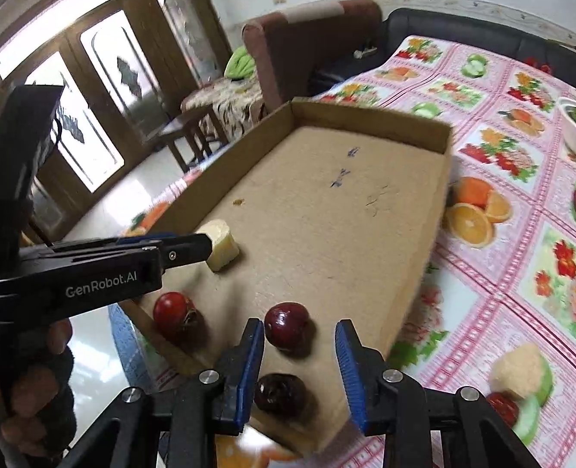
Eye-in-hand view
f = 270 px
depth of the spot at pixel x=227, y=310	18.4 centimeters.
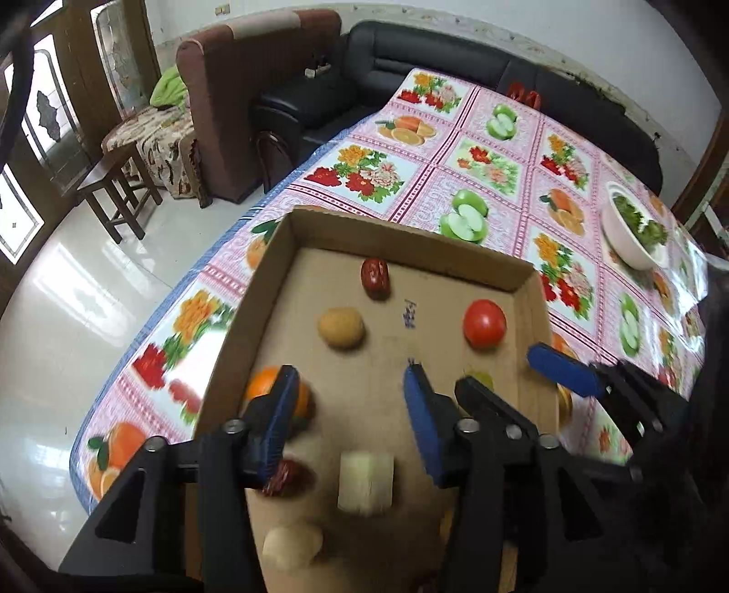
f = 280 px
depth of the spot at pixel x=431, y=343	19.1 centimeters.
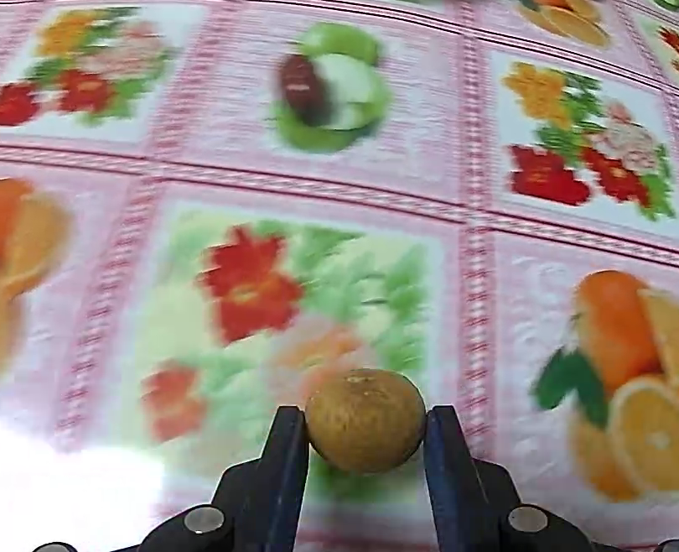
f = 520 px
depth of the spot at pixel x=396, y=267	17.5 centimeters.
